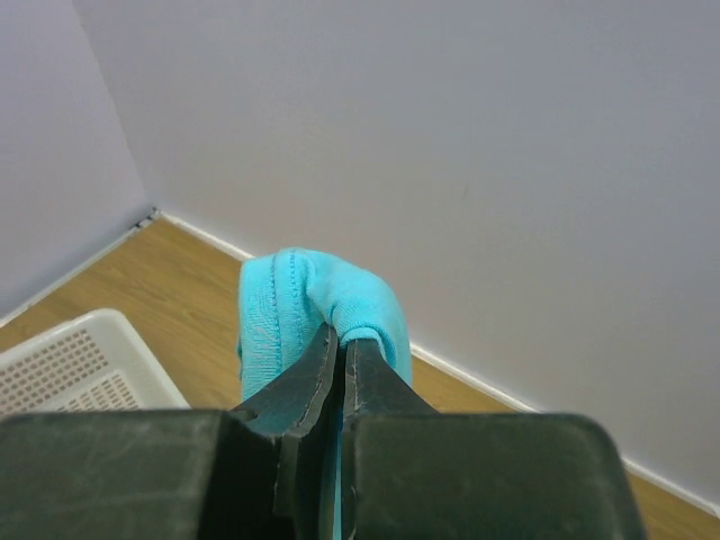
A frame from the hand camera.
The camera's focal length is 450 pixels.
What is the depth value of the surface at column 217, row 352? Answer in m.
0.725m from the camera.

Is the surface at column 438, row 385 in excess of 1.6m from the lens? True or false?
false

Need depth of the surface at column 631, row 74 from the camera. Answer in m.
It's about 0.378m away.

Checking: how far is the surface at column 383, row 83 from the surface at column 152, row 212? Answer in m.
approx 0.660m

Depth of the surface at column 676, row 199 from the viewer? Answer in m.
Maybe 0.418m.

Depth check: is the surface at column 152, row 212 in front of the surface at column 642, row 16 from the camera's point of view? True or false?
false

